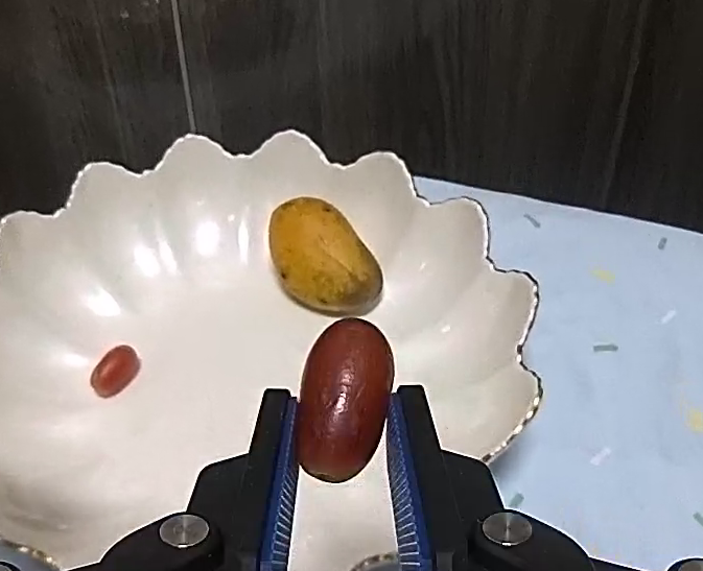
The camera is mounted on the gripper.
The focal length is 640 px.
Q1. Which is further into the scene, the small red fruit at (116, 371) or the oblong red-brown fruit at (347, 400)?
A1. The small red fruit

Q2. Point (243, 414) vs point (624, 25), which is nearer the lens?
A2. Point (243, 414)

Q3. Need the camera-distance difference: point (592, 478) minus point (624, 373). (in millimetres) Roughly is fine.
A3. -44 millimeters

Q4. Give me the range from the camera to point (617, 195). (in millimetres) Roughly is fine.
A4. 682 millimeters

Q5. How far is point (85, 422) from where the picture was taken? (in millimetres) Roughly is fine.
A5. 302 millimeters

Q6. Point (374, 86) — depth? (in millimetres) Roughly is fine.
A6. 528 millimeters

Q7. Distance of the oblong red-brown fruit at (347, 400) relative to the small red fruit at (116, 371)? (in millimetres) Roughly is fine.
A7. 233 millimeters

